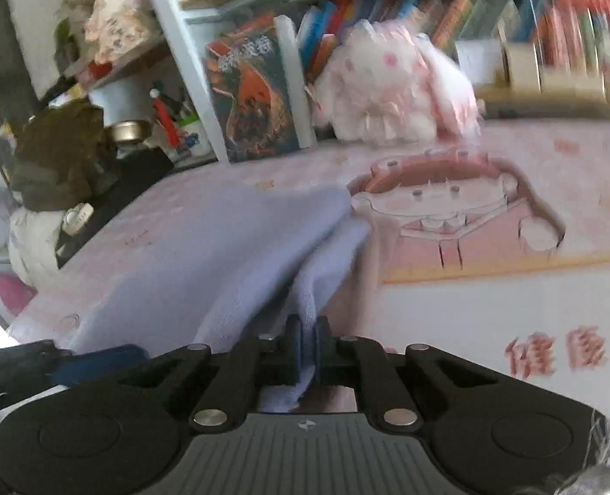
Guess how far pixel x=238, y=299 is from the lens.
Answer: roughly 135 mm
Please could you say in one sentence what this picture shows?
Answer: The picture shows a black gripper in front of a lavender piece of cloth on a desk with a cartoon-patterned mat, with books and a plush toy behind it.
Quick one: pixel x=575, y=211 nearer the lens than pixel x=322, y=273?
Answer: no
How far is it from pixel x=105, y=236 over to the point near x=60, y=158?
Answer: roughly 253 mm
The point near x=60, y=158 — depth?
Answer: roughly 534 mm
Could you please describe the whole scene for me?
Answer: A folded piece of lavender and mauve fabric stands on a desk covered with a pink and white cartoon-printed mat, just beyond a black gripper. Behind it are a white and pink plush toy, a dark book with an orange design standing upright, and a row of books. On the left there are assorted items, including a dark brown bundle and a small metallic bowl.
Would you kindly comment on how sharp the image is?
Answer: Rather soft and slightly blurry.
